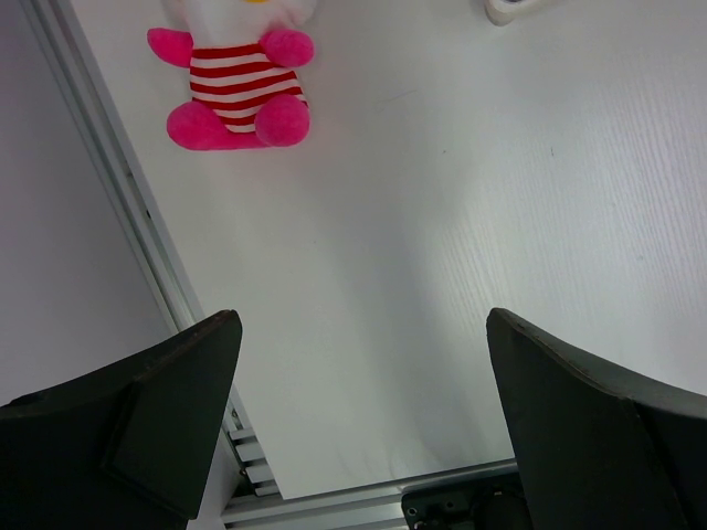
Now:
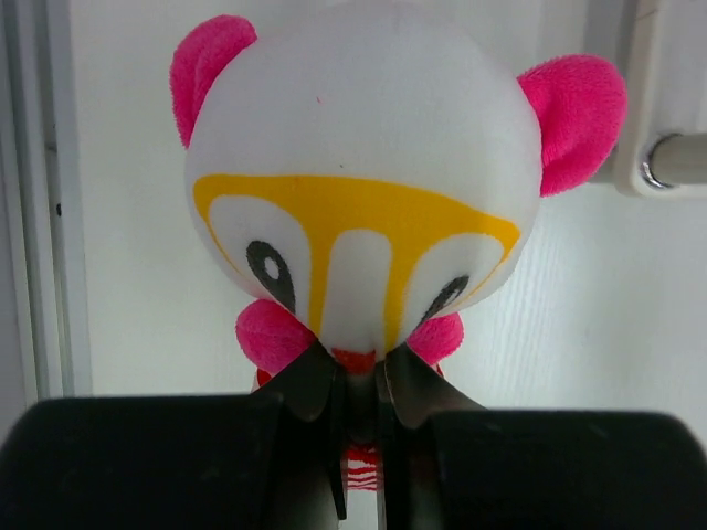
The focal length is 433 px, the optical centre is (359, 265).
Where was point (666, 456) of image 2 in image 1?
on the gripper
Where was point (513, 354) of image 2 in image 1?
[493, 197]
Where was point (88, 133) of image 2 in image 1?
[143, 154]
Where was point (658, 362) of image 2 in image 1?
[634, 156]
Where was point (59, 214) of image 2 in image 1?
[149, 217]
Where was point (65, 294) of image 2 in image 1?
[171, 268]
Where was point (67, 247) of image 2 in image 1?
[161, 236]
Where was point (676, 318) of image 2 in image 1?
[634, 110]
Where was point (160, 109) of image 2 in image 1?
hidden
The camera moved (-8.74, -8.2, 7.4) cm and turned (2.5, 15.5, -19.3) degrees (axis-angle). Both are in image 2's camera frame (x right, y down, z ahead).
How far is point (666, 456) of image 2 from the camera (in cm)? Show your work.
Match in image 1: it moves with the camera, so can't triangulate
Estimated depth ≈ 3.1 cm
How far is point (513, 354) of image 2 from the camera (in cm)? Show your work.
Match in image 1: (493, 197)
Lens distortion: small
With the camera's turn undone = (493, 197) rotated by (-2.5, -15.5, 19.3) degrees = (384, 245)
Shift in x = 384 - 513 = -129 px
Pixels from centre = 384 - 359 = 25 px
Depth = (focal length * move right - pixels from centre * move ahead) / shift = (433 * (-8.74) - 25 * 7.4) / (-129) = (-3784.42 - 185) / (-129) = -3969.42 / (-129) = 30.8 cm
